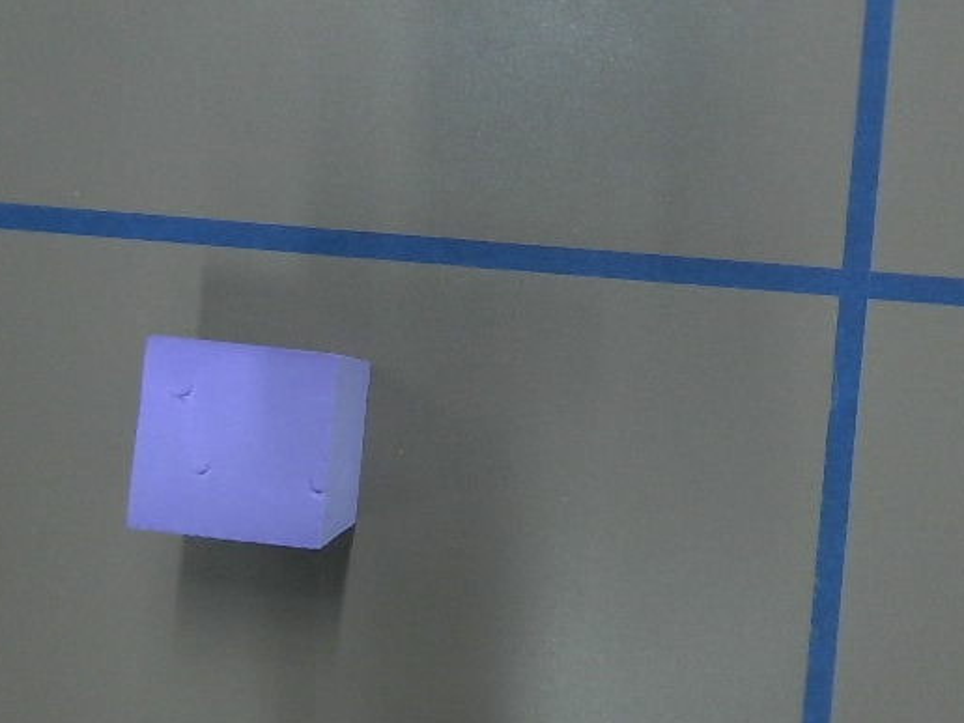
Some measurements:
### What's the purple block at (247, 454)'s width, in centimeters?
7.4

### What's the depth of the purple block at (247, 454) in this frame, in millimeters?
264

